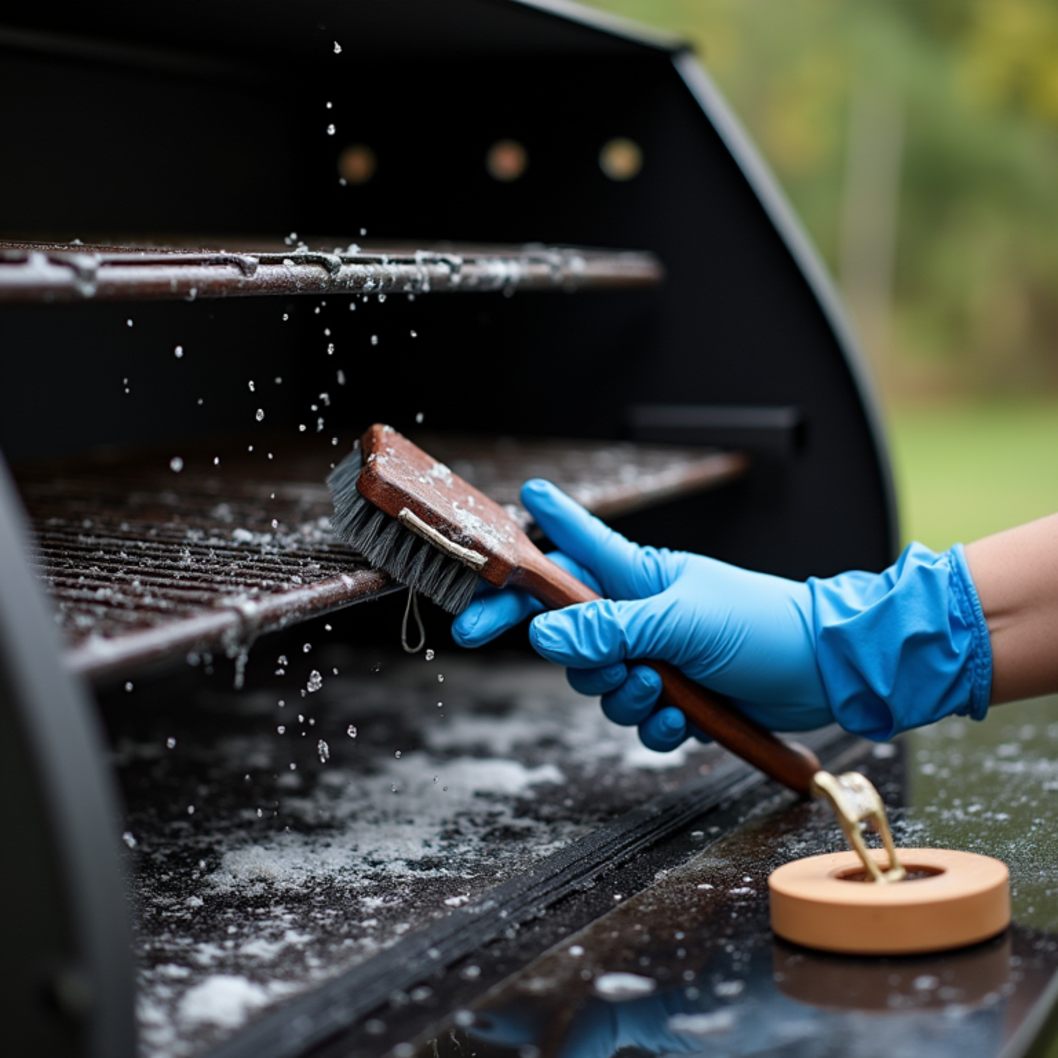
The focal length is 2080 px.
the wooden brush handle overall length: 151 mm
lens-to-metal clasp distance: 732 mm
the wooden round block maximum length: 80 mm
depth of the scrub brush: 799 mm
